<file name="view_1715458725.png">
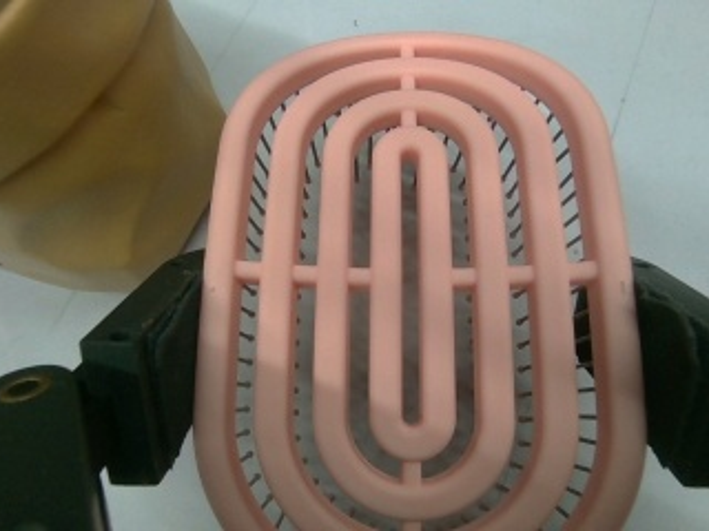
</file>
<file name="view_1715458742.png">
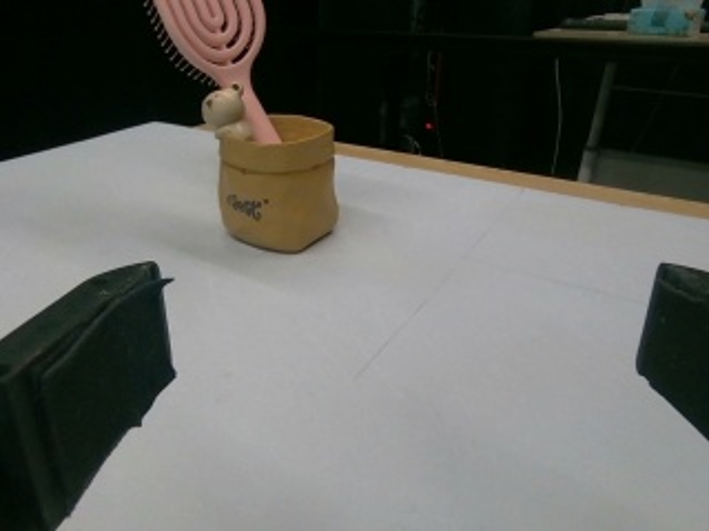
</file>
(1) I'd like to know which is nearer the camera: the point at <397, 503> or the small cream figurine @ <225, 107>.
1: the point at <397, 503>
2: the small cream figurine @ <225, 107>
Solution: 1
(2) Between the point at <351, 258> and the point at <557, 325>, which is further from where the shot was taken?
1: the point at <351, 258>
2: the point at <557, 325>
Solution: 1
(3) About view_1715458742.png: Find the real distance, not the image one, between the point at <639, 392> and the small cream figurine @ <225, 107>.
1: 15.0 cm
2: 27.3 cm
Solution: 2
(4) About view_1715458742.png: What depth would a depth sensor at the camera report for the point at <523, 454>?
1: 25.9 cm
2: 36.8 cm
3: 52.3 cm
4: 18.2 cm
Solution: 4
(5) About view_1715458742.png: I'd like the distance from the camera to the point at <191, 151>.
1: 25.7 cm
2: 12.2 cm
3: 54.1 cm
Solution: 3
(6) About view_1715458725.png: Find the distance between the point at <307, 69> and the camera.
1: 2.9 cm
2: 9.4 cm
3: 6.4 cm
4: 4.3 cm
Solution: 2
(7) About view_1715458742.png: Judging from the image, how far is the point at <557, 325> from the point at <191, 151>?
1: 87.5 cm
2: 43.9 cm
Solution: 2
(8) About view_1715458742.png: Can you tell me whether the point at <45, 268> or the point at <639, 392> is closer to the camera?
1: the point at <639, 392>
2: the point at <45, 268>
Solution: 1
